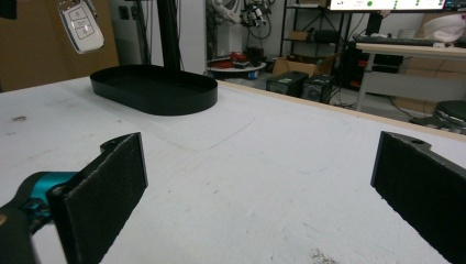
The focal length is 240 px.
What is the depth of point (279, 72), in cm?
273.1
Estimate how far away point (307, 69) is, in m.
2.464
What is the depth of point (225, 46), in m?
3.066
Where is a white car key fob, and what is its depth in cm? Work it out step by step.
Location: (78, 15)
Opposite edges: (66, 29), (95, 19)
Size in the image = sqrt((95 - 66)^2 + (29 - 19)^2) = 31 px
True size ≈ 3.7 cm
Depth = focal length * true size / size in the image = 240 * 3.7 / 31 = 28.6 cm
